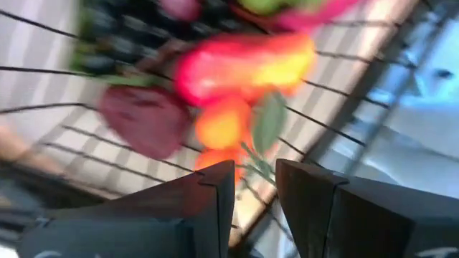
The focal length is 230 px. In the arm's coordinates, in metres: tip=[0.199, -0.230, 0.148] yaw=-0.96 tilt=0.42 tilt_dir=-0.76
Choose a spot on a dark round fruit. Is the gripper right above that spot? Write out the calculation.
Dark round fruit: pixel (97, 64)
Spot straight below the gripper: (203, 131)
Gap right in the picture ≈ -0.068 m
Gap up in the picture ≈ 0.051 m
Picture right, in the arm's axes = (cos(yaw), sin(yaw)) = (cos(-0.96), sin(-0.96)) = (0.574, -0.819)
Picture up, in the arm's axes = (-sin(yaw), cos(yaw)) = (0.819, 0.574)
Move = gap right × picture right + gap up × picture up = -0.068 × (0.574, -0.819) + 0.051 × (0.819, 0.574) = (0.003, 0.085) m
New position = tip + move = (0.199, -0.230) + (0.003, 0.085) = (0.202, -0.145) m
Length of the move = √(0.003² + 0.085²) = 0.085 m
Lined up (within 0.02 m)? 0.085 ≥ 0.02, so no
